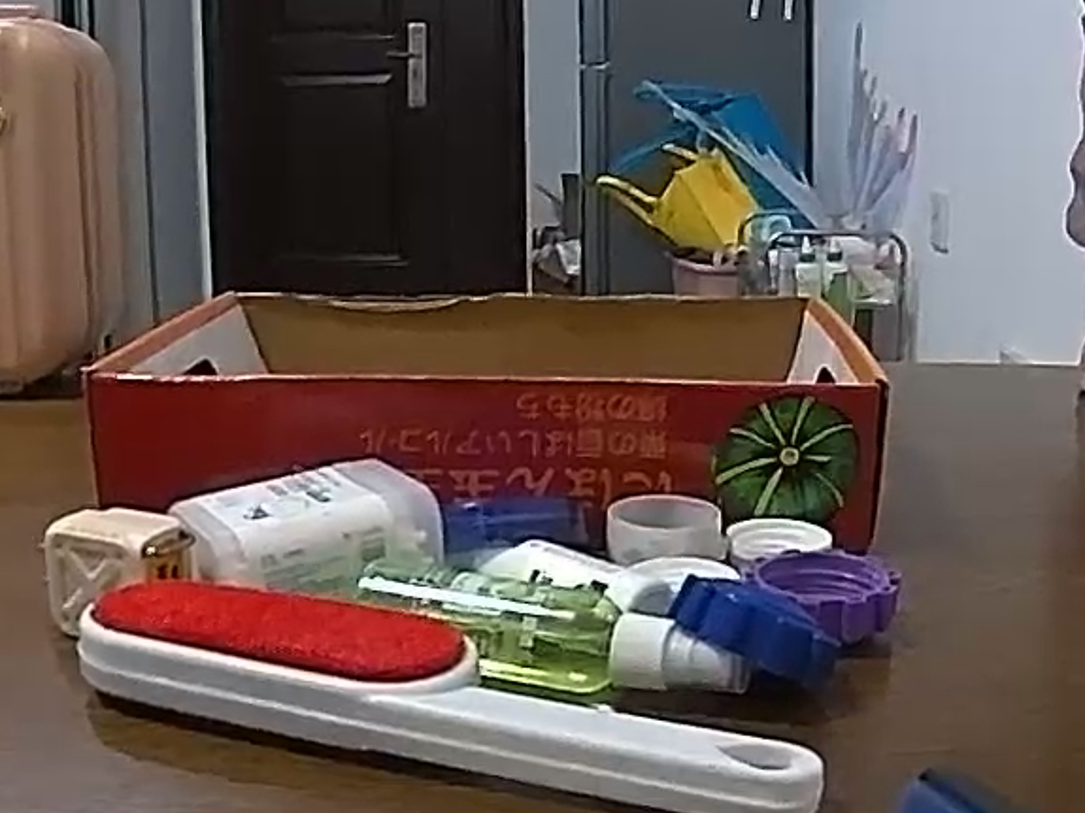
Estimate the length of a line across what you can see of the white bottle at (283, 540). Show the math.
True size ≈ 9.0 cm
Opposite edges: (190, 561), (439, 506)
Apparent size = √((439 - 190)² + (561 - 506)²) = 255 px
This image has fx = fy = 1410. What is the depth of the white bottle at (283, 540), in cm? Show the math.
Depth = focal length × true size / apparent size = 1410 × 9.0 / 255 = 49.8 cm
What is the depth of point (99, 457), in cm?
58.7
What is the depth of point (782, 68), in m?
3.233
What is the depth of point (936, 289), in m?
2.136
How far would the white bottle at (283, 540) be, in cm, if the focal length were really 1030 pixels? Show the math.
Depth = focal length × true size / apparent size = 1030 × 9.0 / 255 = 36.4 cm
